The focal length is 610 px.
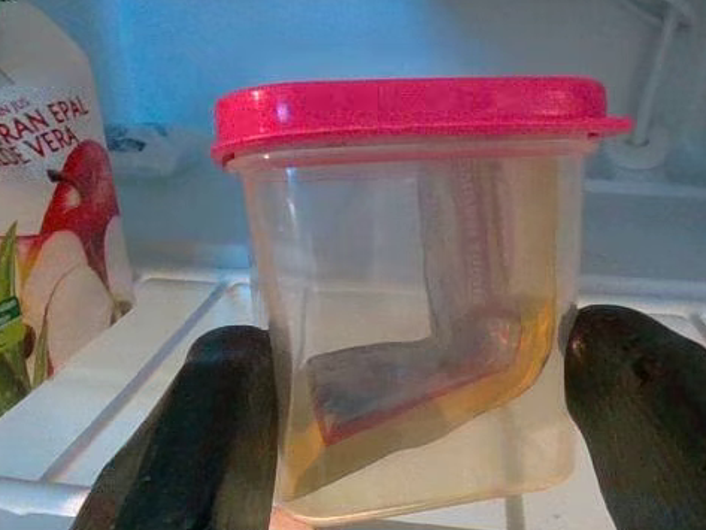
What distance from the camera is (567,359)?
0.327 feet

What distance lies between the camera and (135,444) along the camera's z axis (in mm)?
67

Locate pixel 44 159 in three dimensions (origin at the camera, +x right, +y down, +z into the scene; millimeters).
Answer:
(-80, -27, 160)

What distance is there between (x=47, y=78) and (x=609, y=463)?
0.534 feet

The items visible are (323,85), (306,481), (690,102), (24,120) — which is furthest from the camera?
(690,102)

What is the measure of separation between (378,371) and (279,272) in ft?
0.077

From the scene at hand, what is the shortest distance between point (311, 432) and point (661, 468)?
55mm

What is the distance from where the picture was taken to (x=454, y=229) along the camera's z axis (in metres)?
0.093

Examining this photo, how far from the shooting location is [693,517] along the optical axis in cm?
6.2

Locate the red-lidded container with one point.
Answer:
(408, 294)

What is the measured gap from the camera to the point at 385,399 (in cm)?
10.1

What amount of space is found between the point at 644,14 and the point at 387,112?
28.5cm

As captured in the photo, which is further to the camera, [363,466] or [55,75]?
[55,75]

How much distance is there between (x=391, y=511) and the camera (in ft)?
0.346

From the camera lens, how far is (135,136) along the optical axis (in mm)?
331

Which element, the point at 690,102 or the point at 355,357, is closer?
the point at 355,357

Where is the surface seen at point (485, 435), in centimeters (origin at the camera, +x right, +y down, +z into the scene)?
(2.3, 3.0, 10.4)

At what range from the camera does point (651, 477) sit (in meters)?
0.070
